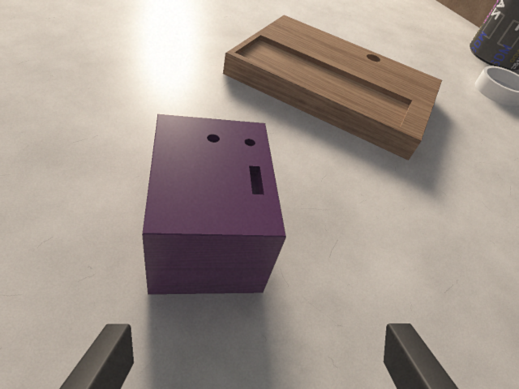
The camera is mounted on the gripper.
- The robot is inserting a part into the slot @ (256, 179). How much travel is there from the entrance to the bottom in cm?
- ~0.7 cm
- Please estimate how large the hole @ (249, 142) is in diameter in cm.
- ~0.6 cm
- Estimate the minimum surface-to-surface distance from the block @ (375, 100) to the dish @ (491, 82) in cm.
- ~7.7 cm
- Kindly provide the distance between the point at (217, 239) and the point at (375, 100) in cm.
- ~23.6 cm
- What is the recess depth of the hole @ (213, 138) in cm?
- ~0.4 cm
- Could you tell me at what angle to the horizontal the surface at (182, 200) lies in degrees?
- ~0 deg
